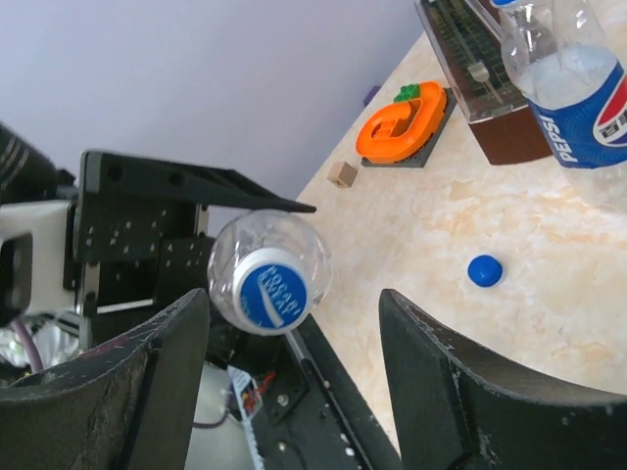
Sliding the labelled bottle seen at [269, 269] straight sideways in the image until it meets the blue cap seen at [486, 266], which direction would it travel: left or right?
right

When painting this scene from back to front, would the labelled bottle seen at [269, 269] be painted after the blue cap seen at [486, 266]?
yes

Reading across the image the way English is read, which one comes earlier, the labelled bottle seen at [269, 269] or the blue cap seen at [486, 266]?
the labelled bottle

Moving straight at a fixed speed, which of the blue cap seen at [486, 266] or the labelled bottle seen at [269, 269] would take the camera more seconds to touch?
the blue cap

